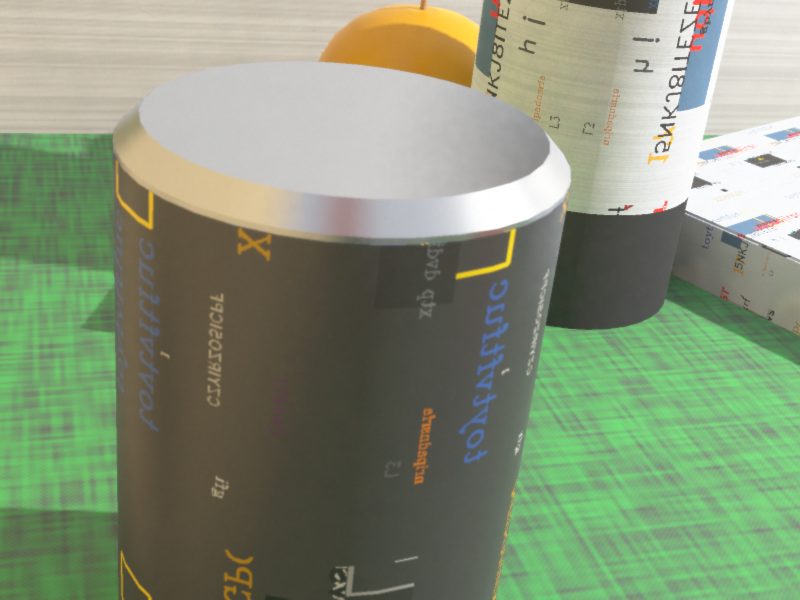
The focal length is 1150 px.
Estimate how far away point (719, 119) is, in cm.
56.7
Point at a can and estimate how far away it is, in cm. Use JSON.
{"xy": [325, 331], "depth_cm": 16.2}
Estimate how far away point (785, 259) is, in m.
0.378
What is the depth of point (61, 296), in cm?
35.3
